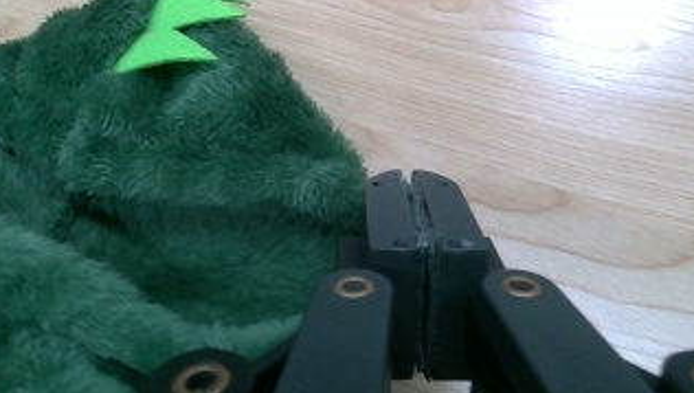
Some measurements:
> Measure the surface at (523,137) to the surface at (633,34), straight line. Use inches. Roughly is fine. Number only.
2
> which one closer to camera, the surface at (633,34) or the surface at (60,275)?
surface at (60,275)
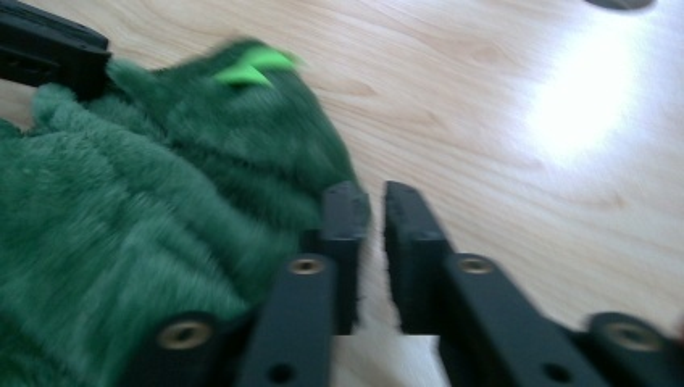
> Measure the surface at (573,66) to the surface at (487,21), straight line. Use inches. Roughly is fine. Number only.
2
> which one closer to camera, the surface at (92,118) or the surface at (487,21)?
surface at (92,118)
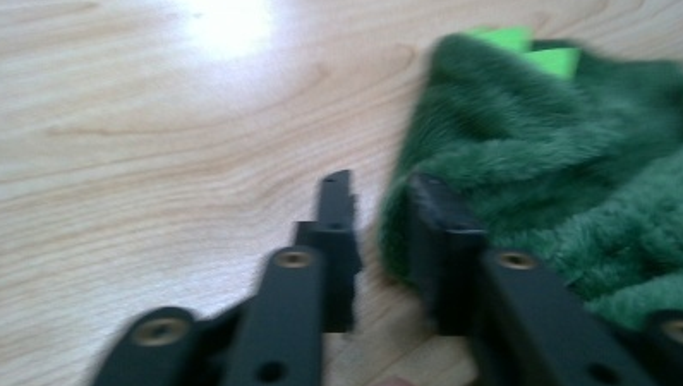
> Measure the surface at (186,241) to the surface at (548,23), straight line. Use inches. Roughly is fine. Number only.
8
> which one closer to camera, the surface at (548,23) or the surface at (186,241)?
surface at (186,241)
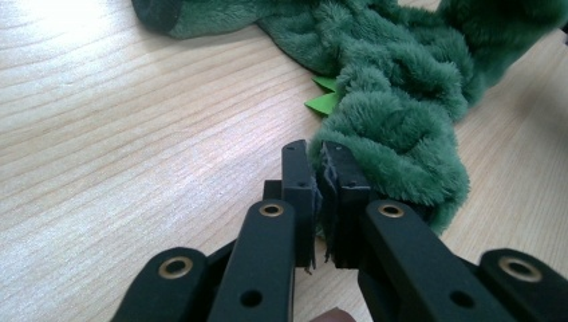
> Measure the surface at (113,193) to the surface at (323,297), straight line. Use inches. Roughly is fine. Number only.
3
> which one closer to camera, the surface at (251,199) or the surface at (465,160)?
surface at (251,199)
